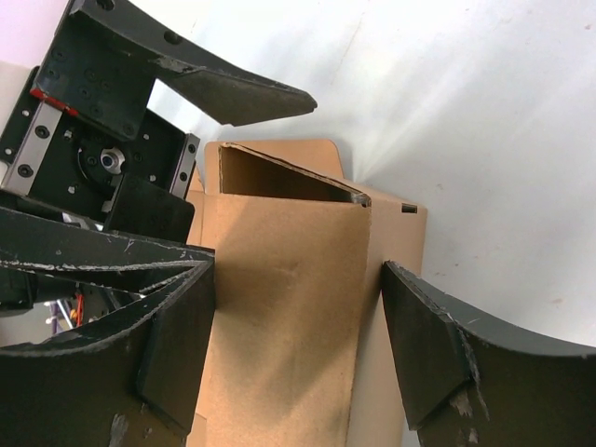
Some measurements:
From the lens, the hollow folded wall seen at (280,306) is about 12.7 cm away.
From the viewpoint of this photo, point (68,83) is 17.4 cm away.
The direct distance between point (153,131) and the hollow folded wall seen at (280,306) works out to 15.7 cm.
